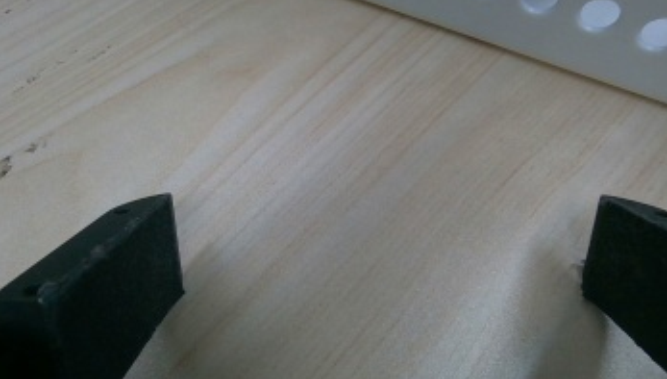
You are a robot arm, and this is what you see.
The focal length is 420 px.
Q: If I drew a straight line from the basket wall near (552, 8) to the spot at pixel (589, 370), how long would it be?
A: Around 8.9 cm.
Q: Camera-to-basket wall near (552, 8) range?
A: Around 10.7 cm.
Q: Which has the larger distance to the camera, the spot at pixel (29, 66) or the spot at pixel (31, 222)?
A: The spot at pixel (29, 66).
